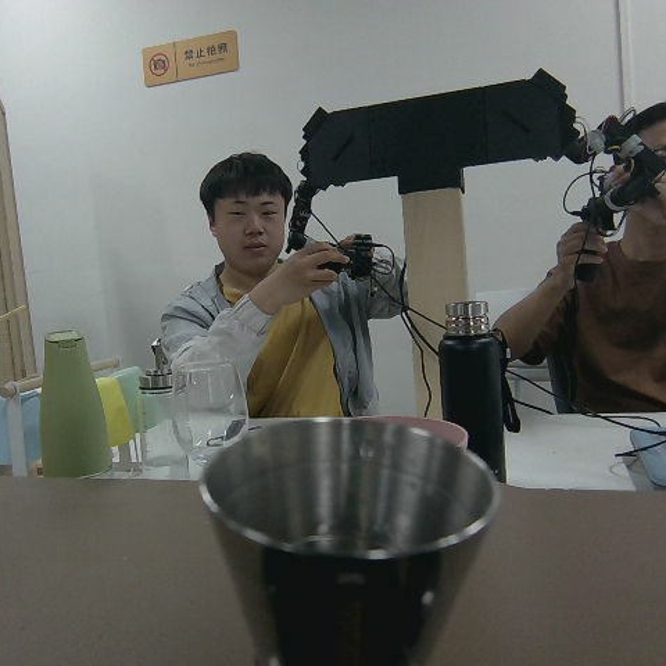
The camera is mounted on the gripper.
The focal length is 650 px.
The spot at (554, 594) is 0.0 centimetres above the work surface.
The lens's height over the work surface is 16.4 centimetres.
